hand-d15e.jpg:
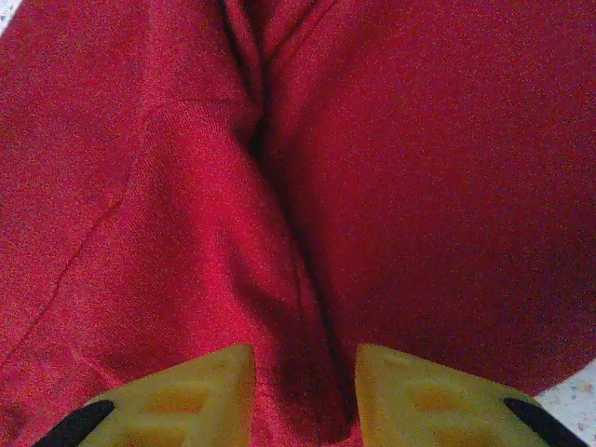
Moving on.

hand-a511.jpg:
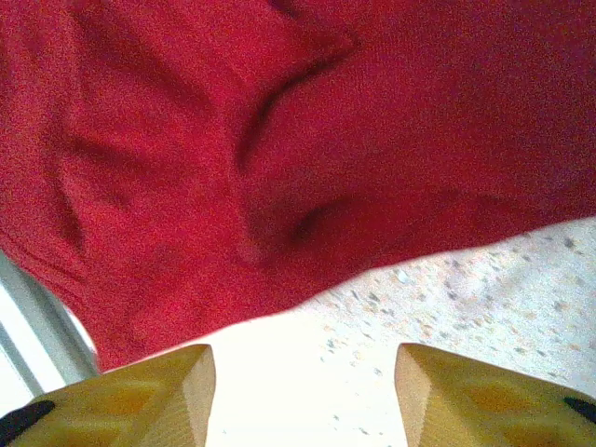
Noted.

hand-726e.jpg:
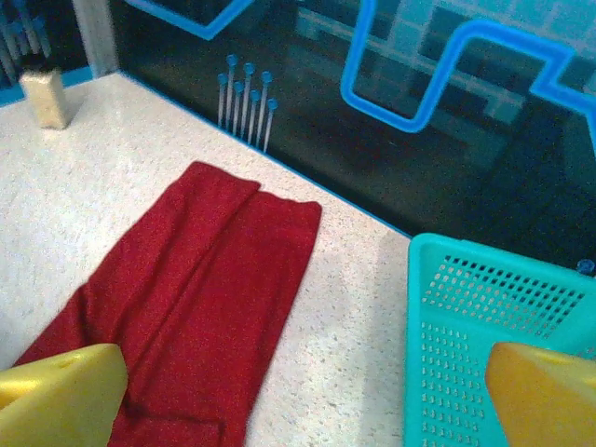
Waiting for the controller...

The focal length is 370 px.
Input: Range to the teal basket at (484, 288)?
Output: About 43.4cm
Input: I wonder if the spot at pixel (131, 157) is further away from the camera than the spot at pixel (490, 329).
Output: Yes
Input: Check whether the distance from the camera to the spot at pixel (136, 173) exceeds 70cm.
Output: No
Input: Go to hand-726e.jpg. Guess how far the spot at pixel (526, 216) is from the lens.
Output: About 46.4cm
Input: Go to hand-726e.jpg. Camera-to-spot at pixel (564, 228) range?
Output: About 44.6cm
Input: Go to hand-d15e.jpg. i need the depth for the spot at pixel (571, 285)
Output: About 9.5cm
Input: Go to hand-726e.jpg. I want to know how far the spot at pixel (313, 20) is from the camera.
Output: About 48.7cm
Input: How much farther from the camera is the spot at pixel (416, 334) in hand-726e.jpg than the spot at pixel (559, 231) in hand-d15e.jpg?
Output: 22.8cm
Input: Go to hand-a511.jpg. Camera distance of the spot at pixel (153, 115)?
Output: About 13.2cm
